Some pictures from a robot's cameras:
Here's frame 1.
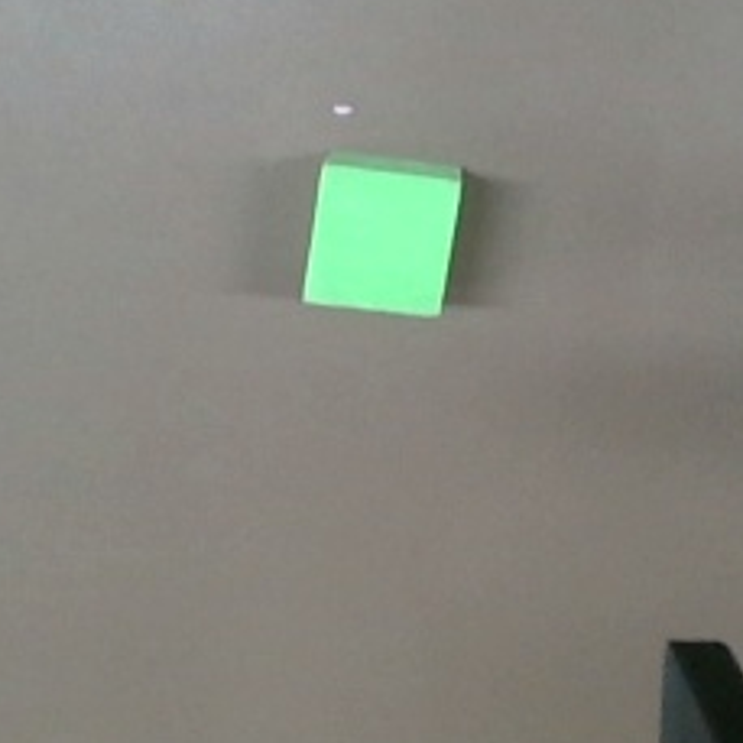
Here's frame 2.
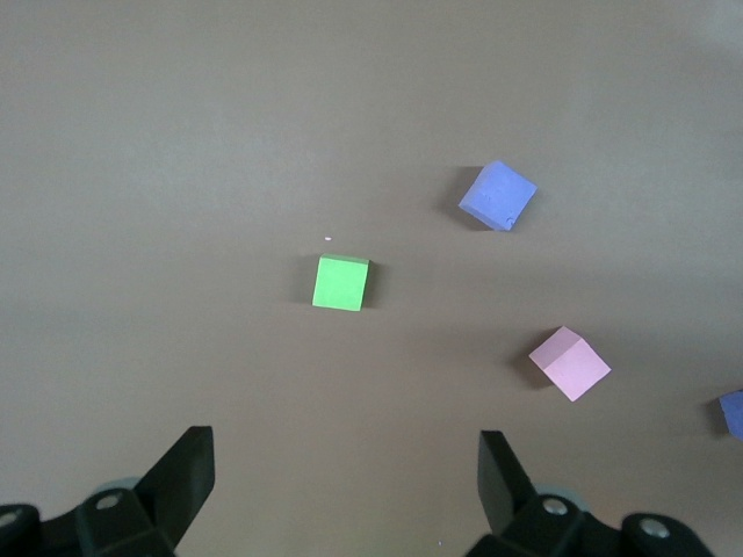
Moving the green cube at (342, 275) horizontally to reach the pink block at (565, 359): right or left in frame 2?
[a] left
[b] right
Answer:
b
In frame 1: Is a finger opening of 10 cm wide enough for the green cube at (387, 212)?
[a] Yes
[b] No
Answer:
a
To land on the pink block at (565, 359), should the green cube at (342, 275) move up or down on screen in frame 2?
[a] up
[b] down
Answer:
b
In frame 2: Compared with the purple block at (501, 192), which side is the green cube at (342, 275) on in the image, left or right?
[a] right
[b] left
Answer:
b
